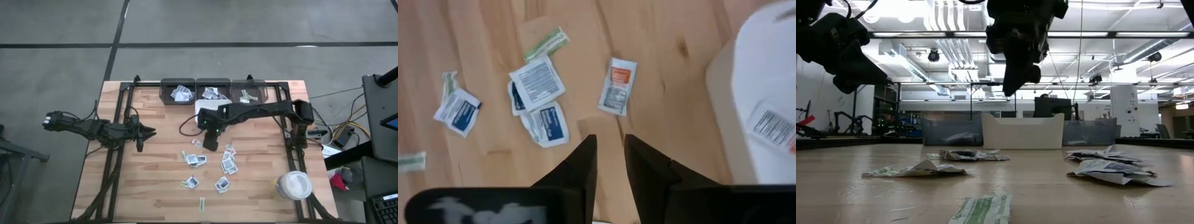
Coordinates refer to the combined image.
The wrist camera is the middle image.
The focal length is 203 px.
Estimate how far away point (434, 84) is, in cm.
26.9
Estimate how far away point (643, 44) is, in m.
0.22
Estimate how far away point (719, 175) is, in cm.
21.4
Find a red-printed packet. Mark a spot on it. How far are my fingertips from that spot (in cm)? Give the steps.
Where the fingertips would meet: at (615, 147), depth ~ 10.9 cm
Red-printed packet: at (617, 86), depth ~ 22.4 cm
Ahead = object depth - fingertip depth = 22.4 - 10.9 = 11.5 cm
Right of the fingertips ~ 1.3 cm
Down from the fingertips ~ -4.7 cm
Straight-line distance = sqrt(ahead**2 + right**2 + down**2) = sqrt(11.5**2 + 1.3**2 + (-4.7)**2) = 12.5 cm
